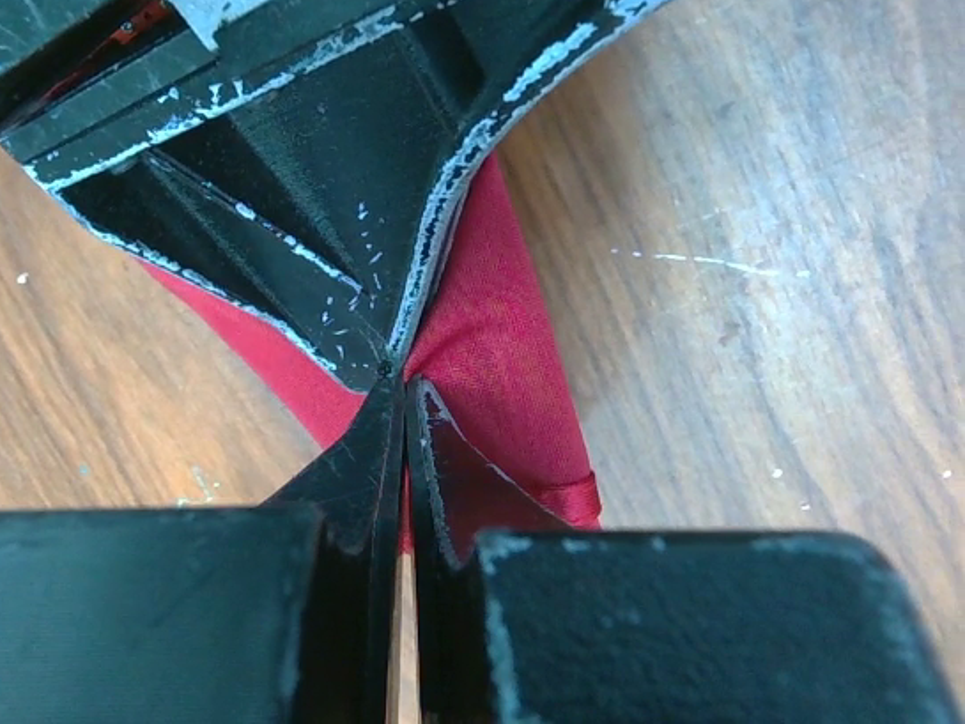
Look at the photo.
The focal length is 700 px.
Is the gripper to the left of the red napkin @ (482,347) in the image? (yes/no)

Yes.

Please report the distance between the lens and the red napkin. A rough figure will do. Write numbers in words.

Six inches.

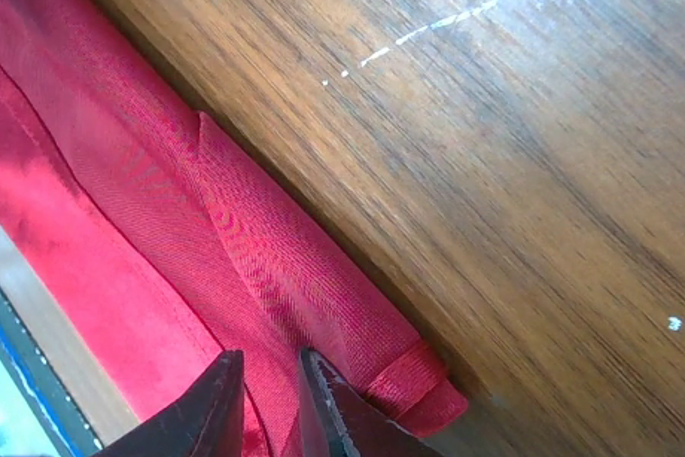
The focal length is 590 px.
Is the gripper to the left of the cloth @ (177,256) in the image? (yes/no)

No.

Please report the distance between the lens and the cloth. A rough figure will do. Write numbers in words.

Seven inches.

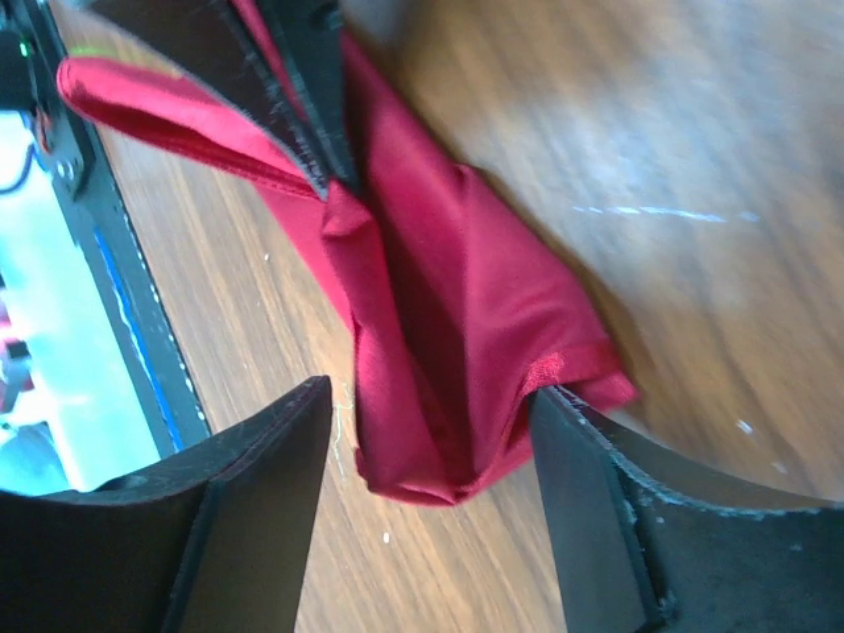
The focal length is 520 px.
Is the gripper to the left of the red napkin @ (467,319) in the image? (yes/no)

Yes.

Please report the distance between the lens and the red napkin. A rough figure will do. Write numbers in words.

Six inches.

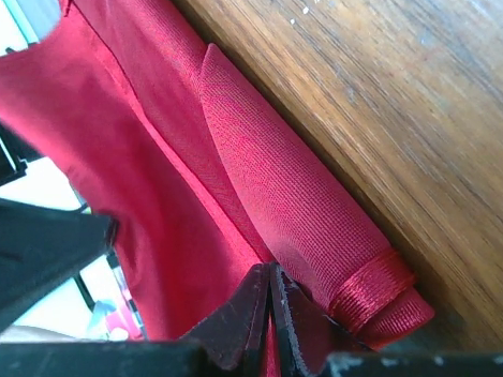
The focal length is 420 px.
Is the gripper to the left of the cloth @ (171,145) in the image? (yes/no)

No.

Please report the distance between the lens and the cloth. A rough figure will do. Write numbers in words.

Seven inches.

